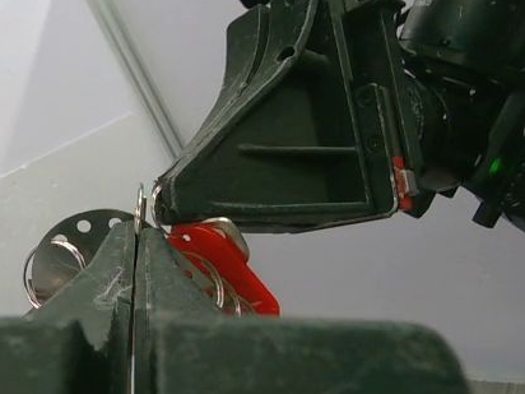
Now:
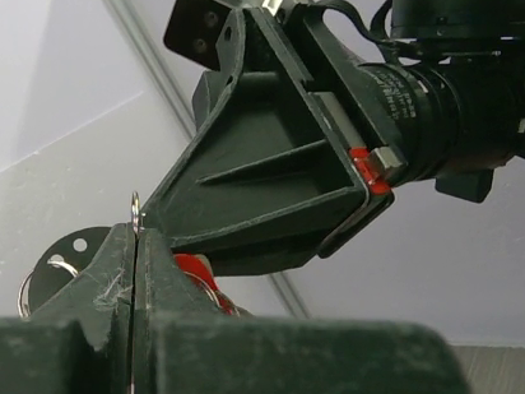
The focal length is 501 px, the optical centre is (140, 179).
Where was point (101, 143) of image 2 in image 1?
[87, 160]
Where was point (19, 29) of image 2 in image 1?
[13, 44]
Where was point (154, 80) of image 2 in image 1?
[143, 101]
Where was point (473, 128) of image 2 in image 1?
moved
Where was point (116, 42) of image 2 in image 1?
[108, 62]
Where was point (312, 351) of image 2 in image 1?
on the gripper
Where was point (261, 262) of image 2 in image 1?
moved
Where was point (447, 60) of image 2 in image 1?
moved
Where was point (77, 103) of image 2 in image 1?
[66, 120]
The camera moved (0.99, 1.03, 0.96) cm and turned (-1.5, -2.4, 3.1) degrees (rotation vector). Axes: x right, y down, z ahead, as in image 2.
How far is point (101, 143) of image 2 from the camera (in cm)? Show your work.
Match in image 1: (87, 160)
Lens distortion: small
Without the rotation = (87, 160) rotated by (1.5, 2.4, -3.1) degrees = (107, 149)
Shift in x = 107 - 101 = 6 px, too small to triangulate
Depth ≈ 84.8 cm
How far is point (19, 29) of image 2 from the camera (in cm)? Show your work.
Match in image 1: (13, 44)
Lens distortion: small
Without the rotation = (13, 44) rotated by (1.5, 2.4, -3.1) degrees = (27, 38)
Shift in y = 38 - 29 = 9 px, too small to triangulate
Depth ≈ 80.8 cm
